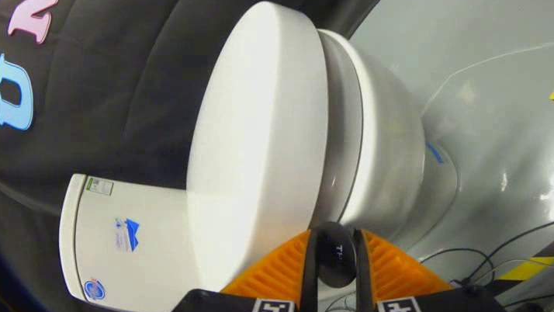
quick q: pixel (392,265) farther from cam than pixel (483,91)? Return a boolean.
false
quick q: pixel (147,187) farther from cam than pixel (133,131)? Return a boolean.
false
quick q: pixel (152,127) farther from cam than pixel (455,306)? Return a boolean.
true
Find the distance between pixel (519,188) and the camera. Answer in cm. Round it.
24
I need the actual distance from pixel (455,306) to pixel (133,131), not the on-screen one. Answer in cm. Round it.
98
